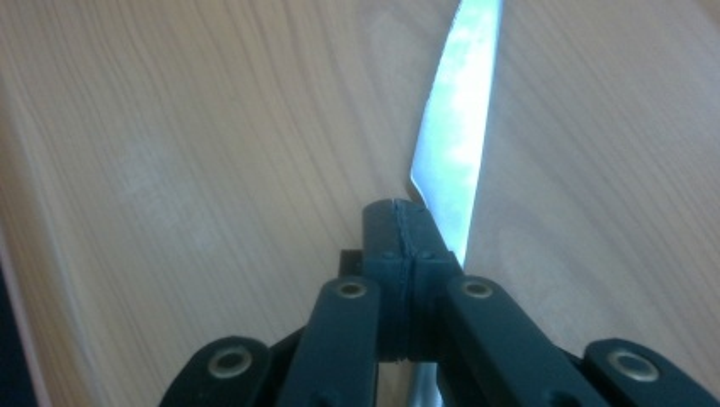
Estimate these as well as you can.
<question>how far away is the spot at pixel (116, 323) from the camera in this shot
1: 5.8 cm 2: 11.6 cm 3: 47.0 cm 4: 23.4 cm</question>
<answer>2: 11.6 cm</answer>
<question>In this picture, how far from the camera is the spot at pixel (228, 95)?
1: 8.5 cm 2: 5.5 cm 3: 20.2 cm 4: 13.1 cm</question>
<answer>4: 13.1 cm</answer>
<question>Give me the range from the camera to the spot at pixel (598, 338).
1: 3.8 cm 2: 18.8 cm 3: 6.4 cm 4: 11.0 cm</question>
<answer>4: 11.0 cm</answer>
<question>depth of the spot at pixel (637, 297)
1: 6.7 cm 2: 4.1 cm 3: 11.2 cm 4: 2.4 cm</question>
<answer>3: 11.2 cm</answer>
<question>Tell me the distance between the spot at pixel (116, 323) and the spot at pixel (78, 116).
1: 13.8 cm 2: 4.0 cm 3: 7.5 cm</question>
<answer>3: 7.5 cm</answer>
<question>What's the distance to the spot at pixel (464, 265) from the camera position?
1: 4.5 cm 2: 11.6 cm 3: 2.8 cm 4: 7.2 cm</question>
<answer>2: 11.6 cm</answer>
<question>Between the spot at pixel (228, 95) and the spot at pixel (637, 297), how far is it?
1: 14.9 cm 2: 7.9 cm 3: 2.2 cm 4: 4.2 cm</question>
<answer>1: 14.9 cm</answer>
